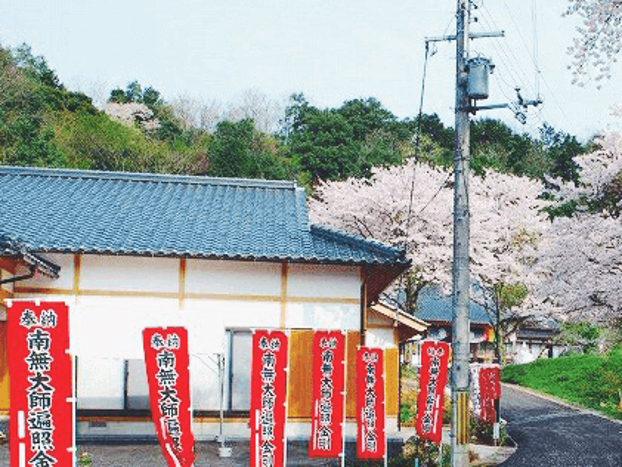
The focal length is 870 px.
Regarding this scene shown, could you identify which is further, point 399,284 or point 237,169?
point 237,169

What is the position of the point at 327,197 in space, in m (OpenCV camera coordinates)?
(0.74, -1.63, 39.17)

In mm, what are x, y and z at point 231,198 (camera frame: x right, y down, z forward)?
(-1891, -825, 20847)

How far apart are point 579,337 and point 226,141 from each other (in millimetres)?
23215

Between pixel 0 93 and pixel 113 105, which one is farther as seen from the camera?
pixel 113 105

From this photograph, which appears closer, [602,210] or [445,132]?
[602,210]

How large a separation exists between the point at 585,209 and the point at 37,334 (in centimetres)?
1970

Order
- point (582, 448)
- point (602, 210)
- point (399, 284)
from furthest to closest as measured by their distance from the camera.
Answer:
point (399, 284) → point (602, 210) → point (582, 448)

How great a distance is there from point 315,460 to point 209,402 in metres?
3.30

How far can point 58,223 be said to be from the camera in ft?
58.6

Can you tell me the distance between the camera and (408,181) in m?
36.0

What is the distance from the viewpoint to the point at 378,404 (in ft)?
41.1

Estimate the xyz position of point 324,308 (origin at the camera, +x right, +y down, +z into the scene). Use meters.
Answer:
(0.27, 1.48, 17.16)

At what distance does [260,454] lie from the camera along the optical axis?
34.1ft

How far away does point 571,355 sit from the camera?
46050mm

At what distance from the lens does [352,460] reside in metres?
14.4

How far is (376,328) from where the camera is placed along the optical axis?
2115 cm

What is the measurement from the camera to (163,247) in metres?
16.6

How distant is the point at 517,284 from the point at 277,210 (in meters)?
18.6

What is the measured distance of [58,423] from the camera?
773 cm

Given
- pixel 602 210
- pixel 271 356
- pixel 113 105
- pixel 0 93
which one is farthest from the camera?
pixel 113 105

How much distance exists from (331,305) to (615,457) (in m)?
7.23

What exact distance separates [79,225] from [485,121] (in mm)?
46343
